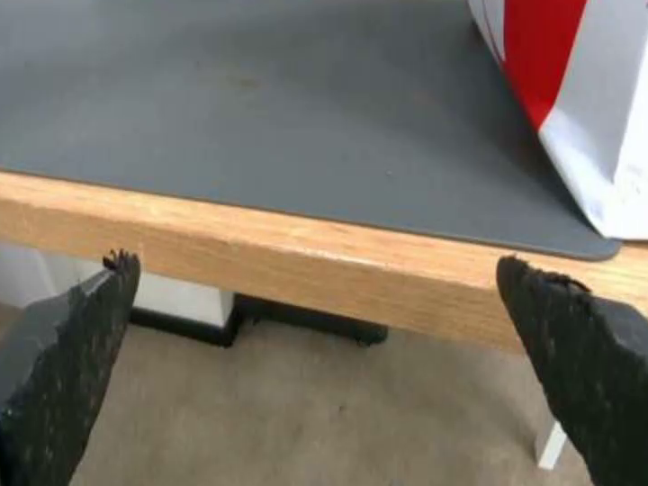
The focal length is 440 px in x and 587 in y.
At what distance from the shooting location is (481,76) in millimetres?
332

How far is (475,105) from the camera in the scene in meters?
0.296

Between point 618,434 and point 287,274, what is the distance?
0.428 ft

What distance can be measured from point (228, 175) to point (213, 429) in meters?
0.939

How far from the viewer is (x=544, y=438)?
1.019 meters

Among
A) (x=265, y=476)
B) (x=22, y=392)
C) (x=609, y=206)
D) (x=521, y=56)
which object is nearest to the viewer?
(x=22, y=392)

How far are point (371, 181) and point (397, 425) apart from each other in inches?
37.32

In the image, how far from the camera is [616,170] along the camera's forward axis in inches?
7.12

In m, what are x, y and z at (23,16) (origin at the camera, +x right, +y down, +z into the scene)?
(-0.341, -0.193, 0.477)

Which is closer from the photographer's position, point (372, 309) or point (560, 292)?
point (560, 292)

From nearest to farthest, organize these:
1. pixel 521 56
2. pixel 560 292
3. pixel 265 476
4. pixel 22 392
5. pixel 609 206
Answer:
pixel 22 392 → pixel 560 292 → pixel 609 206 → pixel 521 56 → pixel 265 476

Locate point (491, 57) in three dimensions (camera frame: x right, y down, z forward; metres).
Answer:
(0.129, -0.108, 0.360)

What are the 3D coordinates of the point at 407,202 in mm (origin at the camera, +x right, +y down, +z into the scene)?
(39, -15, 217)

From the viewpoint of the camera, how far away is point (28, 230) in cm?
22.5

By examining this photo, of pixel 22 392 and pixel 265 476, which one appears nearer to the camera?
pixel 22 392

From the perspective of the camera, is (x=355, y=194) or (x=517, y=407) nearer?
(x=355, y=194)

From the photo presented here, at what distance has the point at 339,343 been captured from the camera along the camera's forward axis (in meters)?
1.270

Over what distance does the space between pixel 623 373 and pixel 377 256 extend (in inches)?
4.18

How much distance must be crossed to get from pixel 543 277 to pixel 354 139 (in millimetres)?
164

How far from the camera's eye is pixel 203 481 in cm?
97.0

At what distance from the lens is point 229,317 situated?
1254 millimetres

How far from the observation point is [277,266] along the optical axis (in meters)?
0.196

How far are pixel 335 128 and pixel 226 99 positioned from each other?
8.7 centimetres
